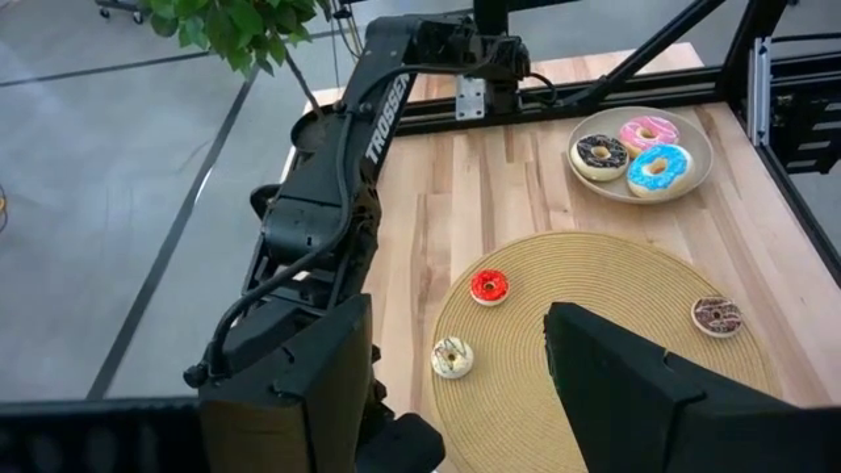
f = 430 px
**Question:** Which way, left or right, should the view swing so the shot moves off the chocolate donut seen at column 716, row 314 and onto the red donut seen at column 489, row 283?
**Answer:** Left.

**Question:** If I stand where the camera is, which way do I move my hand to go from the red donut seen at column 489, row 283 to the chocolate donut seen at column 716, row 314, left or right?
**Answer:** Right.

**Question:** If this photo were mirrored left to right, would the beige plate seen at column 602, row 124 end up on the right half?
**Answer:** No.

